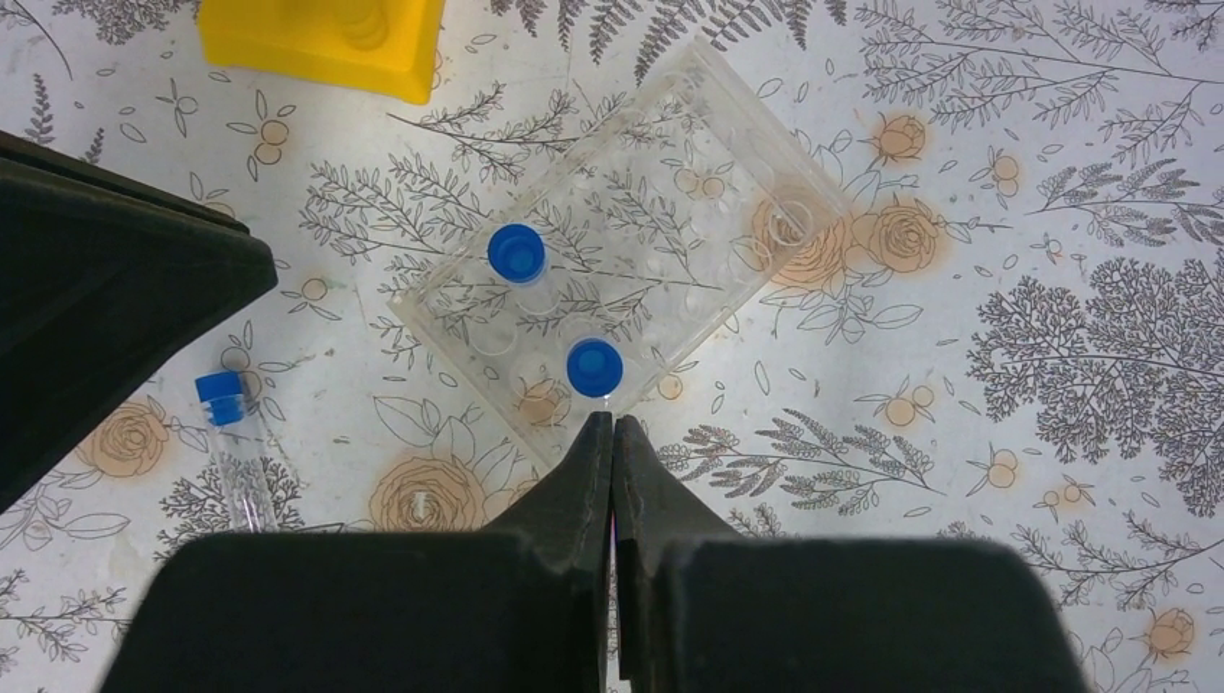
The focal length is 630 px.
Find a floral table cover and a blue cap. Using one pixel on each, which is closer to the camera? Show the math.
Floral table cover: pixel (957, 386), depth ≈ 24.0 cm
Blue cap: pixel (592, 364), depth ≈ 14.1 cm
Compare the depths: 14.1 < 24.0
Closer: blue cap
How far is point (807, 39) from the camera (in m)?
0.242
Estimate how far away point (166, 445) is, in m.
0.214
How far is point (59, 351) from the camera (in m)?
0.104
